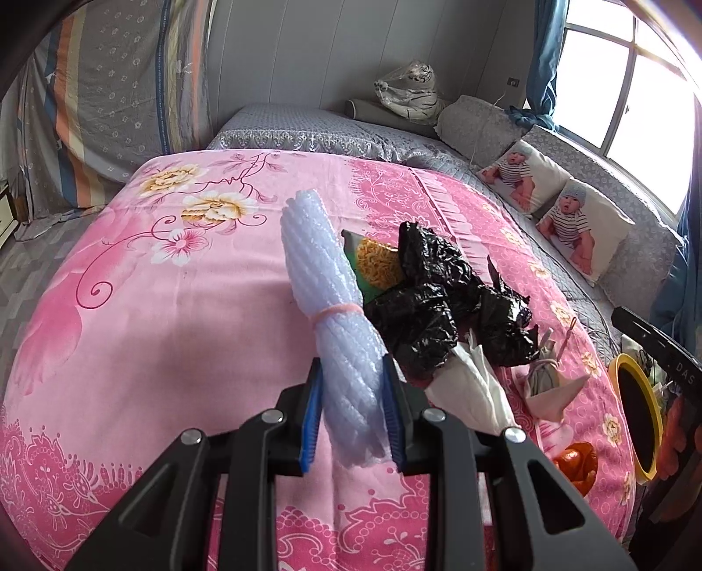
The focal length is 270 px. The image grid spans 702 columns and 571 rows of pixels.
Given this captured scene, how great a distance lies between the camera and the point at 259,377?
169mm

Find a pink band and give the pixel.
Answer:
[338, 309]

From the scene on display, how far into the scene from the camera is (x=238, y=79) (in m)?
1.367

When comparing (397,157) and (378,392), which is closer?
(378,392)

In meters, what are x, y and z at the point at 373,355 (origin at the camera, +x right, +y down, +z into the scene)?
(0.010, 0.025, 0.115)

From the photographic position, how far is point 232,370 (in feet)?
0.550

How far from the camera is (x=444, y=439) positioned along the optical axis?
66 mm

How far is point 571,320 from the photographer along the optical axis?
279mm

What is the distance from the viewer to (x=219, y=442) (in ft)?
0.231

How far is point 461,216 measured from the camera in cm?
39.7

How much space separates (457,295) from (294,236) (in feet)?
0.471

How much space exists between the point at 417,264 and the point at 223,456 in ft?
0.554

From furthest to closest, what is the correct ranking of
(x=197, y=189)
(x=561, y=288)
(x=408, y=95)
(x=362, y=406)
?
(x=408, y=95) → (x=561, y=288) → (x=197, y=189) → (x=362, y=406)

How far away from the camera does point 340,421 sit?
0.330ft

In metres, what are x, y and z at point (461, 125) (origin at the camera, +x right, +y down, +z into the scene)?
(0.816, -1.275, 1.571)

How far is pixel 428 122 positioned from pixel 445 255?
209.9cm

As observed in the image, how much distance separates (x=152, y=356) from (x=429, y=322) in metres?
0.201

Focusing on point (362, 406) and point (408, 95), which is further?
point (408, 95)
